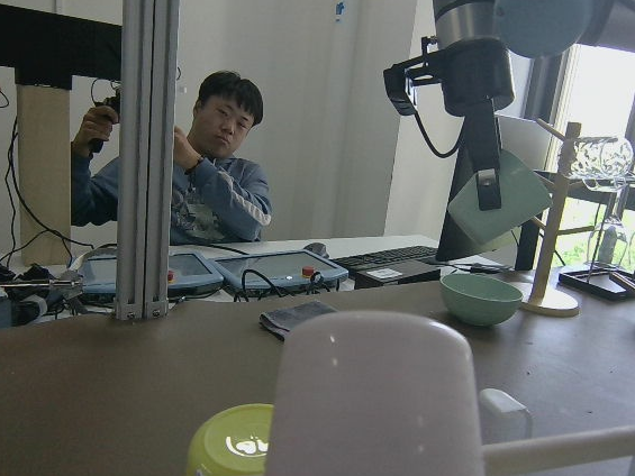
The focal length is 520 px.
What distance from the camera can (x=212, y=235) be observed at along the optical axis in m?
1.553

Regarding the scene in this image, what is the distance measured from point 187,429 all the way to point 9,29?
3.256 ft

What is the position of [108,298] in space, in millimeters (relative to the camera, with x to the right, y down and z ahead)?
(-411, 119, 1040)

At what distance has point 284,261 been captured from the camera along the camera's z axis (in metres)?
1.345

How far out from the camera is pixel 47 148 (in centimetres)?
117.8

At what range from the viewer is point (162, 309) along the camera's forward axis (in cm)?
73.3

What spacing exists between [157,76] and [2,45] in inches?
25.79

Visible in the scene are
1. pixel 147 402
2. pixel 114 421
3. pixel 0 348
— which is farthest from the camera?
pixel 0 348

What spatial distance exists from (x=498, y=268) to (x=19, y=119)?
1.165 metres

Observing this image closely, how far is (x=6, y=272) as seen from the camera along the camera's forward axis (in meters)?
0.971

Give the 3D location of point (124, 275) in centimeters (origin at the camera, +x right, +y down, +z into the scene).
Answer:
(-25.6, 5.0, 69.9)

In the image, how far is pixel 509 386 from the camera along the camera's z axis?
649mm

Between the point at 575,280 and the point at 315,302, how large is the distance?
2.100 feet

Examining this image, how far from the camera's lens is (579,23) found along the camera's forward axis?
17.06 inches

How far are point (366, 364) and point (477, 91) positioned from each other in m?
0.467

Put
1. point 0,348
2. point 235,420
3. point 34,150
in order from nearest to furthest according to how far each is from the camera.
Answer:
point 235,420 → point 0,348 → point 34,150

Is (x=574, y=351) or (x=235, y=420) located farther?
(x=574, y=351)

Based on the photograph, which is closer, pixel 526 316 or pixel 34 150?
pixel 526 316

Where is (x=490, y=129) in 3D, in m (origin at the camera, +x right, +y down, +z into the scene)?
(0.168, -0.106, 0.506)

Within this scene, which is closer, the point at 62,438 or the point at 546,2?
the point at 546,2

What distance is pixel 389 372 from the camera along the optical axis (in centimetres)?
9.2

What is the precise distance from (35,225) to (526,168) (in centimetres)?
108.2

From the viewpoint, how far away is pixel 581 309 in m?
0.985
